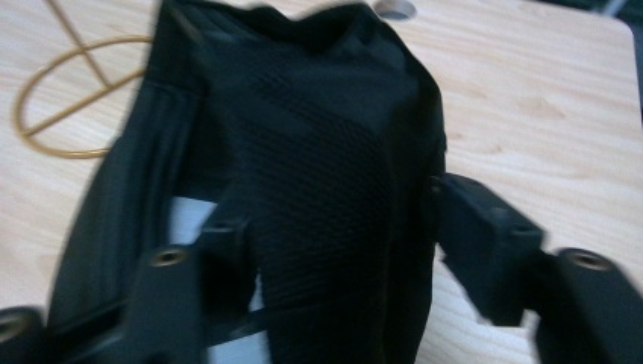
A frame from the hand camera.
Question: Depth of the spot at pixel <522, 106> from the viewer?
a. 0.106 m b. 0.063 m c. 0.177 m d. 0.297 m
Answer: d.

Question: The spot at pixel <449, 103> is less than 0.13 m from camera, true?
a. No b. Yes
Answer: a.

